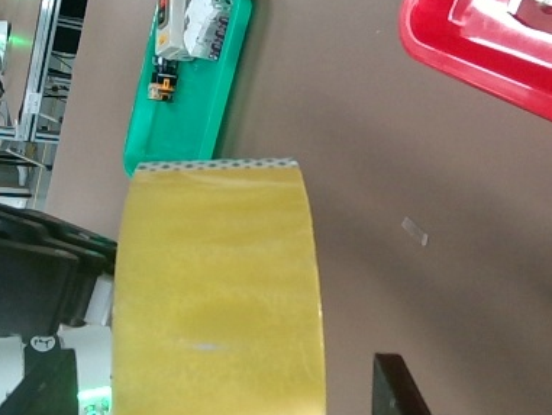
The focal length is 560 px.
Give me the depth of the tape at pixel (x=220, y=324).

The tape at pixel (x=220, y=324) sits about 0.136 meters away.

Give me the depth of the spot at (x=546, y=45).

The spot at (x=546, y=45) sits about 0.343 meters away.

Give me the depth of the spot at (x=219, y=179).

The spot at (x=219, y=179) sits about 0.157 meters away.

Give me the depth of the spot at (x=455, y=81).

The spot at (x=455, y=81) sits about 0.403 meters away.

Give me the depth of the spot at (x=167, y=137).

The spot at (x=167, y=137) sits about 0.830 meters away.

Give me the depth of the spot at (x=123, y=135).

The spot at (x=123, y=135) sits about 1.008 meters away.

